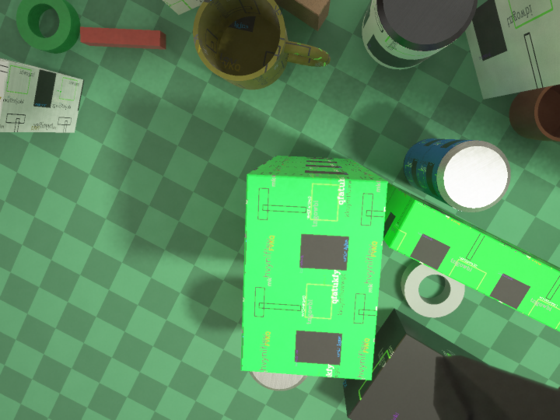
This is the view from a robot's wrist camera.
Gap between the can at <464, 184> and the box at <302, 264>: 5.2 cm
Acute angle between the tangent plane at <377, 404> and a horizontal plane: 0 deg
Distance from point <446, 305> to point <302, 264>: 27.1 cm
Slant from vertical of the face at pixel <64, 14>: 90 deg
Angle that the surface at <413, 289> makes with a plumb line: 90 deg
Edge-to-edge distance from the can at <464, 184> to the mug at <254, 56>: 11.3 cm
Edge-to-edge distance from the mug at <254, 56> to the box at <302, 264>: 6.8 cm
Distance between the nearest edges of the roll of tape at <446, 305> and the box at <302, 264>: 6.1 cm
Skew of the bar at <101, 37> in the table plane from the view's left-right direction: 3 deg
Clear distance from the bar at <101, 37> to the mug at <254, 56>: 5.0 cm
